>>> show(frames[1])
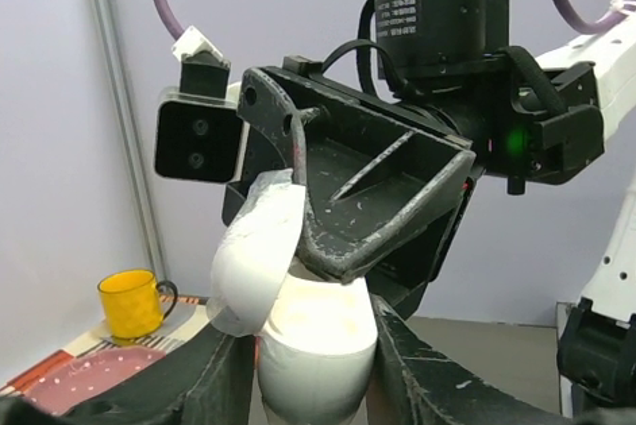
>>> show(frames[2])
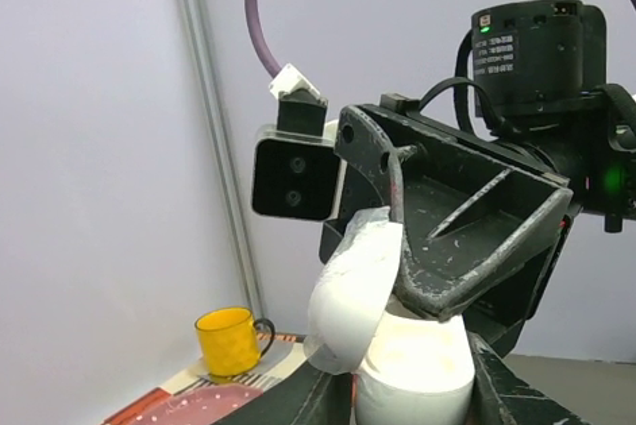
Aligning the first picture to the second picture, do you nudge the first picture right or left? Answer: Right.
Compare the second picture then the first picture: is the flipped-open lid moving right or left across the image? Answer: Left.
